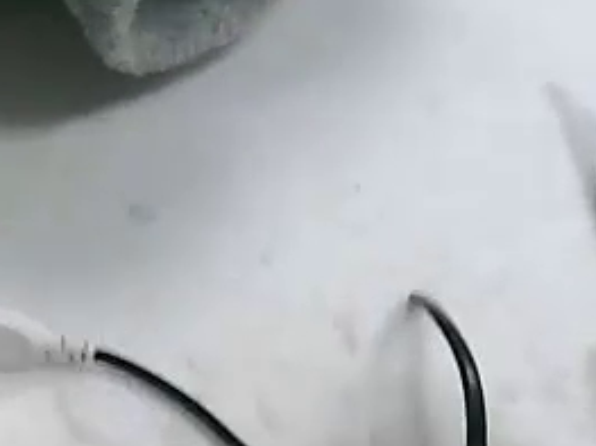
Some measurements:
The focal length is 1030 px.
whats closer to the camera the spot at [347, 132] or the white plug seen at [14, 338] the white plug seen at [14, 338]
Say the depth of the spot at [211, 340]. Roughly is fine. 301 millimetres
Camera distance of the spot at [166, 345]? Roughly is fine. 299 millimetres
